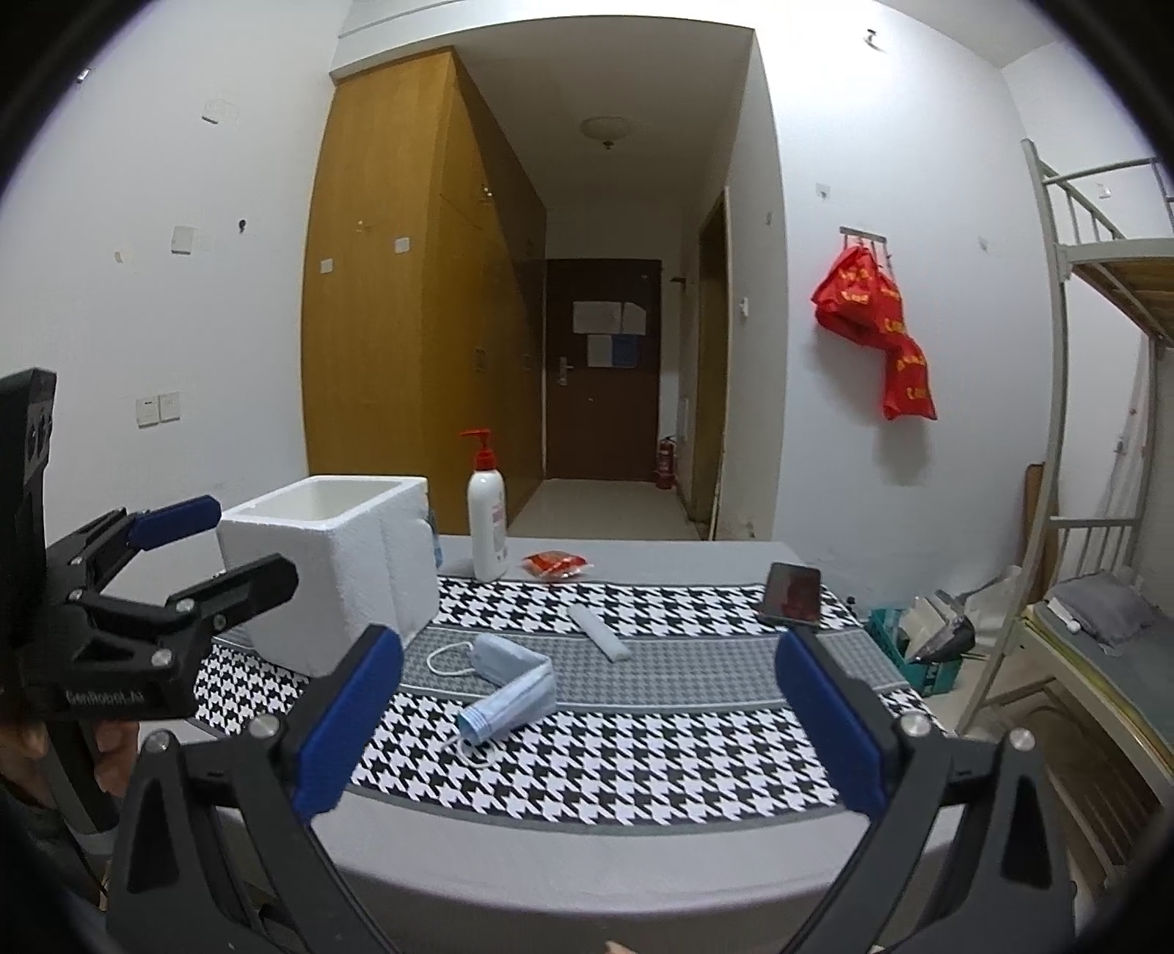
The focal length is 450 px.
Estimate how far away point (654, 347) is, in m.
3.867
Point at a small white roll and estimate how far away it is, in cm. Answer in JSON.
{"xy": [600, 632], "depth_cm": 46.1}
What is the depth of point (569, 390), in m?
4.032
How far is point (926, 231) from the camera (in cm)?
111.3
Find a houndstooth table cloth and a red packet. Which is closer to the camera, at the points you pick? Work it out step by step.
Houndstooth table cloth: at (624, 764), depth ≈ 29.6 cm
Red packet: at (556, 563), depth ≈ 59.7 cm
Depths: 29.6 < 59.7
Closer to the camera: houndstooth table cloth
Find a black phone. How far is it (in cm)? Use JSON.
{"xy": [791, 593], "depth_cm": 52.8}
